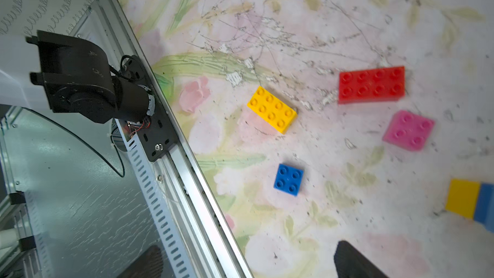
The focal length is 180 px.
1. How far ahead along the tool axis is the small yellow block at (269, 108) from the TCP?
18.3 centimetres
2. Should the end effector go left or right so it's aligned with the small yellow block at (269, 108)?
right
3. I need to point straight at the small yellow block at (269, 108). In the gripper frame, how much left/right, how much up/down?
right: 2.9 centimetres, up: 2.2 centimetres
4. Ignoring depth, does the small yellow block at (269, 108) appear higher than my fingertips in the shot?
yes
